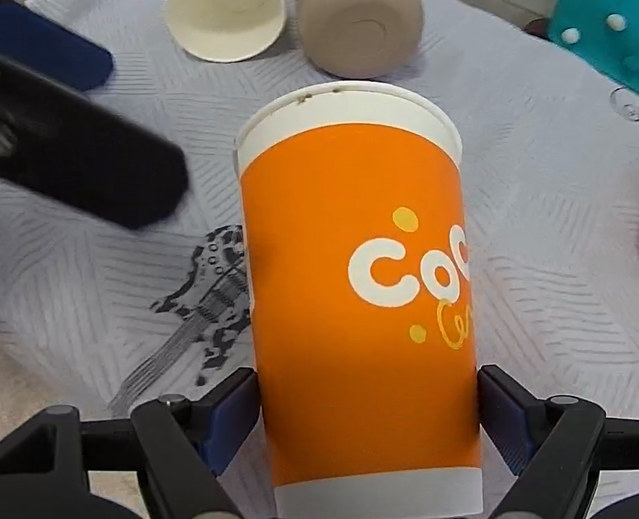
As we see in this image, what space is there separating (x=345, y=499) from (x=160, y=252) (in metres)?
0.142

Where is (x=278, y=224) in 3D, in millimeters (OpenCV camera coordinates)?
(-11, -9, 134)

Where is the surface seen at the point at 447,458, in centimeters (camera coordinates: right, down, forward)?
(2.7, 4.4, 10.4)

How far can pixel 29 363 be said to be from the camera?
0.588ft

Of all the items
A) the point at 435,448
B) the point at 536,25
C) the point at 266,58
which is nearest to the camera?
the point at 435,448

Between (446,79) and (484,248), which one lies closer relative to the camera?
(484,248)

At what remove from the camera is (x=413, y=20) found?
257mm

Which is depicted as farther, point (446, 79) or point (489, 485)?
point (446, 79)

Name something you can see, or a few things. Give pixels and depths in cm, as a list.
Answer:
- orange paper cup (359, 291): 11.6 cm

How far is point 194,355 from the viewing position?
0.610ft

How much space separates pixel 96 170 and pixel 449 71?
11.20 inches

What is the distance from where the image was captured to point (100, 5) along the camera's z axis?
1.095 ft

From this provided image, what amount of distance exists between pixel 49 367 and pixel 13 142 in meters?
0.139

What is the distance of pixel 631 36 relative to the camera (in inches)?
22.17

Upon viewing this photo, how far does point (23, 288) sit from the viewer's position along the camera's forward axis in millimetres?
192

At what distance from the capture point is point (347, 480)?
0.102 meters

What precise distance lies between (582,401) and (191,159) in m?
0.209

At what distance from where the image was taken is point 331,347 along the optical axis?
11.1 cm
